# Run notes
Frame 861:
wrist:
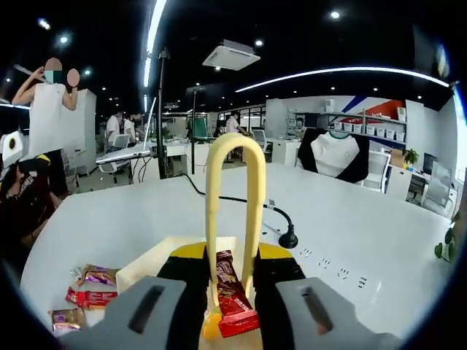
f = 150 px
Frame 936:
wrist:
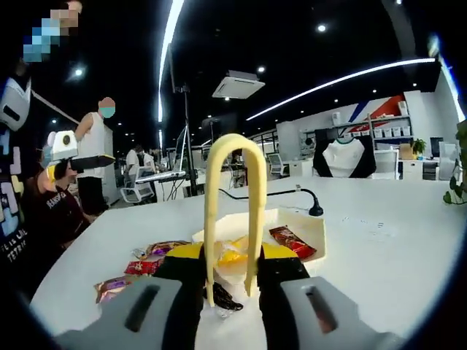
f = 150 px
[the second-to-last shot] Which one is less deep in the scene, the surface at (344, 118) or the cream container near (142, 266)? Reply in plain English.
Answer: Going with the cream container near (142, 266).
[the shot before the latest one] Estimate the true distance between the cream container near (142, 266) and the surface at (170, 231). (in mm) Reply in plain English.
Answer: I'd say 122 mm.
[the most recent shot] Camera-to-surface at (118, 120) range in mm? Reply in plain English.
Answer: The surface at (118, 120) sits about 3672 mm away.
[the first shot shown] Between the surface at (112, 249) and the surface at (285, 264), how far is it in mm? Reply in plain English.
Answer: Approximately 298 mm.
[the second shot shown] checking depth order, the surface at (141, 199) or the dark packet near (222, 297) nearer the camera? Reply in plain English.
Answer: The dark packet near (222, 297) is in front.
